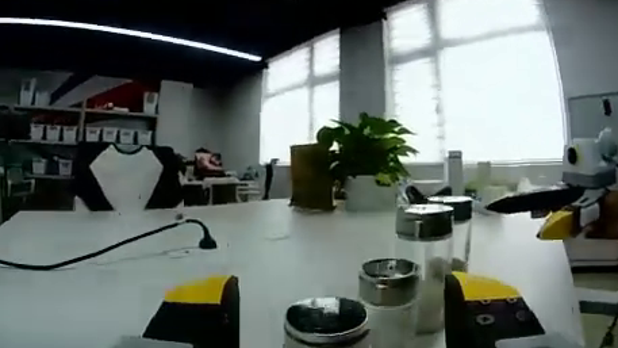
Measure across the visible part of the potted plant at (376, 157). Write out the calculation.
Actual size ≈ 30.4 cm
Endpoints: (333, 177), (408, 144)
Size in pixels = √((408 − 333)² + (177 − 144)²) = 82 px
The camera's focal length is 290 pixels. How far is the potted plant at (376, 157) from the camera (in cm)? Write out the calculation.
Depth = focal length × actual size ÷ size in pixels = 290 × 30.4 ÷ 82 = 107.5 cm
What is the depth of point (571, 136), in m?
1.55
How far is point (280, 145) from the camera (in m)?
4.06
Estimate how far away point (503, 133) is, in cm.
210.4
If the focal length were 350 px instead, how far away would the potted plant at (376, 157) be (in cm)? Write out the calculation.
Depth = focal length × actual size ÷ size in pixels = 350 × 30.4 ÷ 82 = 129.8 cm
